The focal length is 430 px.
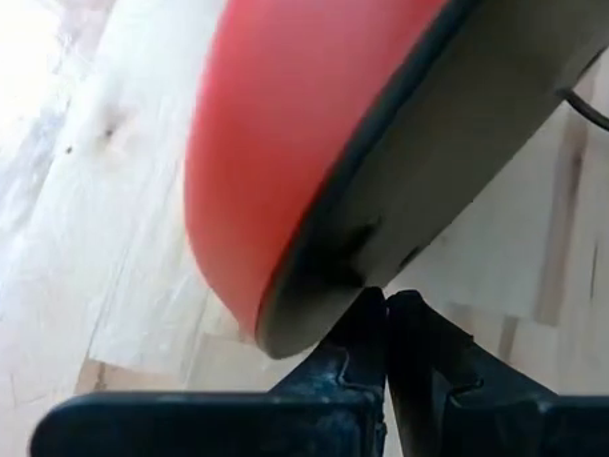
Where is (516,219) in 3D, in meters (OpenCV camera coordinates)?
(0.084, -0.004, 0.163)

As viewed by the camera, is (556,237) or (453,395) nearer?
(453,395)

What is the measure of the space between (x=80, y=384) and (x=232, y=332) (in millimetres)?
63

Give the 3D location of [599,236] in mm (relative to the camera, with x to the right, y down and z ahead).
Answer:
(114, 3, 156)

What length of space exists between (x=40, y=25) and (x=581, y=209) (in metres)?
0.258

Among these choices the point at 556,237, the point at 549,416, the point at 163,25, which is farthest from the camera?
the point at 163,25

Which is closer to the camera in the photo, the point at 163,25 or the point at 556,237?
the point at 556,237

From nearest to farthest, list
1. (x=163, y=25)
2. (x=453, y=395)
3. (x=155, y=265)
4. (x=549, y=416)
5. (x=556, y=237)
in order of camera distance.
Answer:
(x=549, y=416), (x=453, y=395), (x=556, y=237), (x=155, y=265), (x=163, y=25)

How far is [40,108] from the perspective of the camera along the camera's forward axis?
0.209 metres

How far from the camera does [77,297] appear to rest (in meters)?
0.185

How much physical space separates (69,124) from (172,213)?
6.7 cm

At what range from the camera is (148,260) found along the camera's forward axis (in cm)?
18.4

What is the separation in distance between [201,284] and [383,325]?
0.111 meters

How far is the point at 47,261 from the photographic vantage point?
191 millimetres

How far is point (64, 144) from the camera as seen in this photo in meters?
0.202

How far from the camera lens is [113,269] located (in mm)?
185

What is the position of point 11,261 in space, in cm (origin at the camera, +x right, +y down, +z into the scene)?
(-12.3, 1.4, 19.4)

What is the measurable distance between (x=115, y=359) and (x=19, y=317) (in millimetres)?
46

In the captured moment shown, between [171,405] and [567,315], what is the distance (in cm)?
16.1

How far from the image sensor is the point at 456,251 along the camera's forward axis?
164mm

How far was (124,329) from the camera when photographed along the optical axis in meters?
0.179

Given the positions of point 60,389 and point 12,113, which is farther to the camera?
point 12,113

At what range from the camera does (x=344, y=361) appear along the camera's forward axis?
0.216ft
